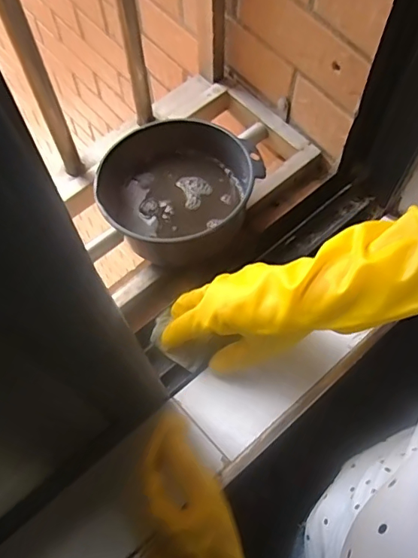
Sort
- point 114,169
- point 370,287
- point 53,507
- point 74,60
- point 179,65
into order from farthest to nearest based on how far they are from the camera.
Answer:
point 74,60 → point 179,65 → point 114,169 → point 53,507 → point 370,287

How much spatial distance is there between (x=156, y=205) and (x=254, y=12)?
0.785 ft

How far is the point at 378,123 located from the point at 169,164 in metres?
0.231

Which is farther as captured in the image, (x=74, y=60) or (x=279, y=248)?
(x=74, y=60)

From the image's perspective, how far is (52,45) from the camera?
1.144 metres

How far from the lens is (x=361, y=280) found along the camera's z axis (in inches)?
13.93

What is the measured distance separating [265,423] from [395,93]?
354 millimetres

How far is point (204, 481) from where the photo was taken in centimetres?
34.9

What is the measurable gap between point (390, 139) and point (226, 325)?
0.295 metres

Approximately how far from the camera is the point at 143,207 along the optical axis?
1.774 ft

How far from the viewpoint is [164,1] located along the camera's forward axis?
0.717m

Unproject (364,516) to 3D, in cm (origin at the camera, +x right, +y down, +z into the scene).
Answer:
(8.4, 12.8, 23.0)

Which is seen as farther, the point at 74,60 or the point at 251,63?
the point at 74,60

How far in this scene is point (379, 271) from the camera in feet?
1.153

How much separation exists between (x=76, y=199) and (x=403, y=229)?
393 millimetres

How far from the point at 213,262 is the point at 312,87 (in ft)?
0.736

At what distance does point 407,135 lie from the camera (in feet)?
1.754

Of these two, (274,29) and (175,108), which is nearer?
(274,29)

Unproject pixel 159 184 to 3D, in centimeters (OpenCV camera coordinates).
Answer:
(-5.5, -9.8, 55.7)

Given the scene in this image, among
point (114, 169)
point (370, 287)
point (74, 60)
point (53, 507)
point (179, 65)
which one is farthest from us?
point (74, 60)

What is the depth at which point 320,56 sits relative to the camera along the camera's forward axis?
540 millimetres

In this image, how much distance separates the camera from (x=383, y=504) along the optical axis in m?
0.224

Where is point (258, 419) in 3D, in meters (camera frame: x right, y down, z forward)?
(0.049, 0.141, 0.442)
